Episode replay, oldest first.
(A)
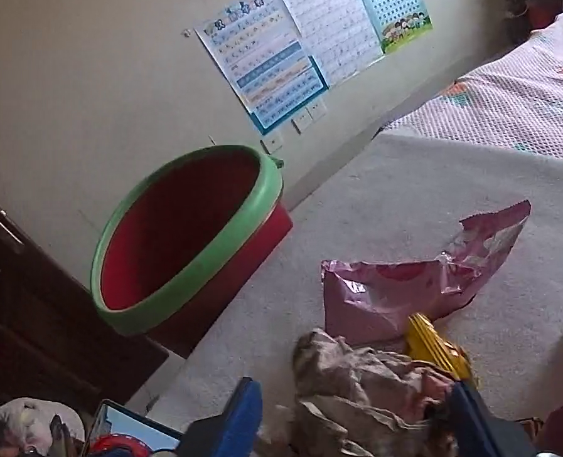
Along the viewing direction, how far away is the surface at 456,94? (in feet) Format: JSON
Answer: {"value_ft": 3.3}
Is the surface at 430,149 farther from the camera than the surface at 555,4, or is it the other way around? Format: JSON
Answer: {"value": "surface at 555,4"}
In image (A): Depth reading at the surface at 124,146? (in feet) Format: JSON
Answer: {"value_ft": 4.4}
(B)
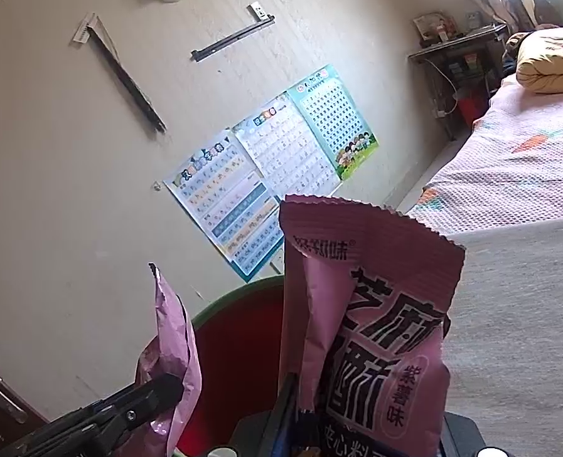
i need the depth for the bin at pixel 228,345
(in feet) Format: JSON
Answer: {"value_ft": 1.5}
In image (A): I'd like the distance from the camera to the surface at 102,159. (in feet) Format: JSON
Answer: {"value_ft": 4.3}
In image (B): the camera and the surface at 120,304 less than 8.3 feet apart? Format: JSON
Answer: {"value": true}
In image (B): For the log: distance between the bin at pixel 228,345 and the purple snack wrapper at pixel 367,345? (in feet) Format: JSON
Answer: {"value_ft": 1.3}
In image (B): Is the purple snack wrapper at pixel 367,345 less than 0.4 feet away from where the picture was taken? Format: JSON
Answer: {"value": true}
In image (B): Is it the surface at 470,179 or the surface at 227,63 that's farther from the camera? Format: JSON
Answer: {"value": "surface at 227,63"}
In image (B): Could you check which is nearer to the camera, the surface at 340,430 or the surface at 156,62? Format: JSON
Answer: {"value": "surface at 340,430"}
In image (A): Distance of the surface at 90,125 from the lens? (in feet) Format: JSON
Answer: {"value_ft": 4.1}
